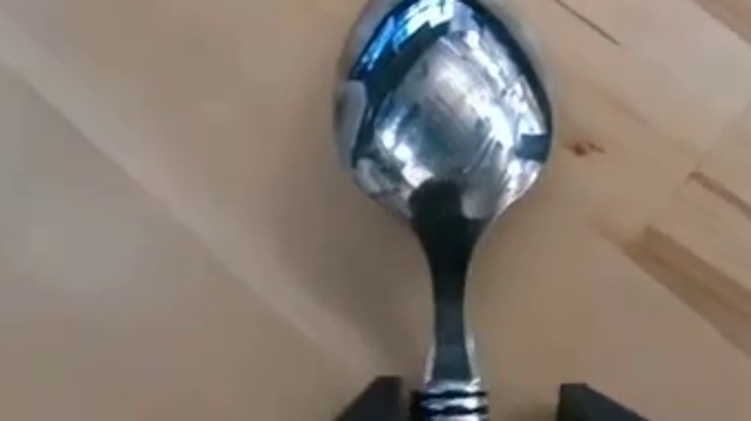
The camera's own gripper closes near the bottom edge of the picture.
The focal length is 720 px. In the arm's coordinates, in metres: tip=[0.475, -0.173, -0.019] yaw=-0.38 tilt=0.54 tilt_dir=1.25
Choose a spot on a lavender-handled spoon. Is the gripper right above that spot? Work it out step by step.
Lavender-handled spoon: at (441, 111)
Going straight down, the gripper lands at: (502, 408)
Gap right in the picture ≈ -0.008 m
Gap up in the picture ≈ 0.034 m
Picture right, in the arm's axes = (cos(yaw), sin(yaw)) = (cos(-0.38), sin(-0.38)) = (0.929, -0.371)
Picture up, in the arm's axes = (-sin(yaw), cos(yaw)) = (0.371, 0.929)
Move = gap right × picture right + gap up × picture up = -0.008 × (0.929, -0.371) + 0.034 × (0.371, 0.929) = (0.005, 0.035) m
New position = tip + move = (0.475, -0.173) + (0.005, 0.035) = (0.480, -0.138) m
Distance to move = √(0.005² + 0.035²) = 0.035 m
Lined up (within 0.02 m)? 0.035 ≥ 0.02, so no
